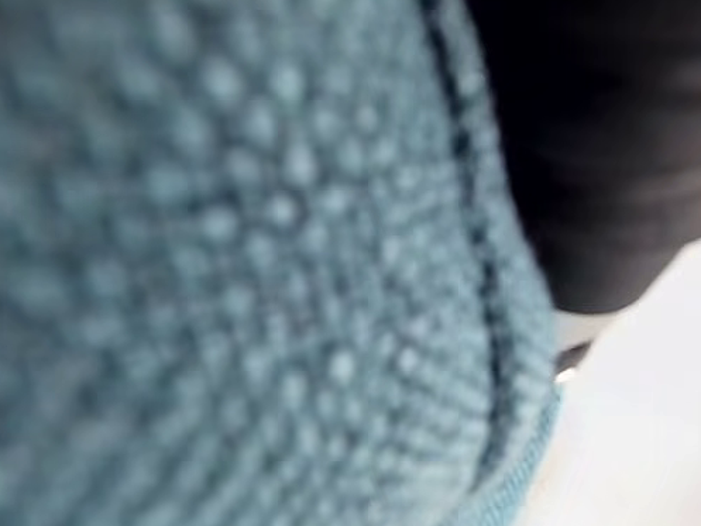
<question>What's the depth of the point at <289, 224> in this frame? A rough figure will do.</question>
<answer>roughly 3 inches</answer>
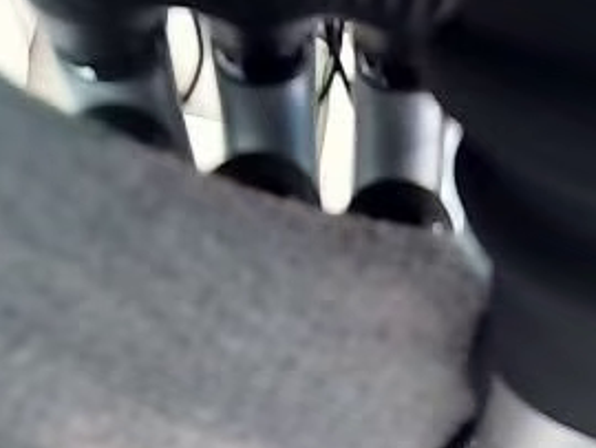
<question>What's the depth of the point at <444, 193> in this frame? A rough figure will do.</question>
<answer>roughly 6 inches</answer>
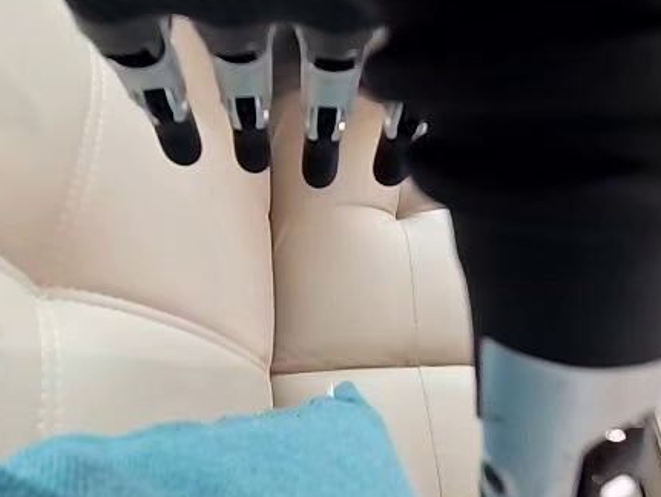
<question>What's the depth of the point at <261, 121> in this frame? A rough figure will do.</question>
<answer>roughly 7 inches</answer>
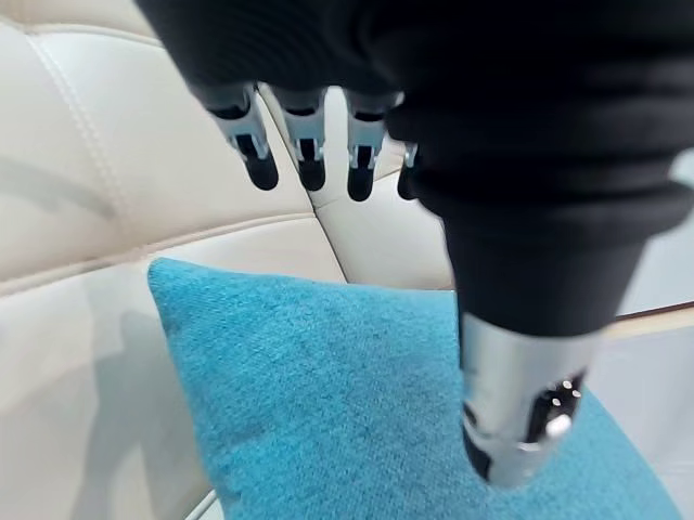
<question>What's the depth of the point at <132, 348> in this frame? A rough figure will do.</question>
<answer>roughly 8 inches</answer>
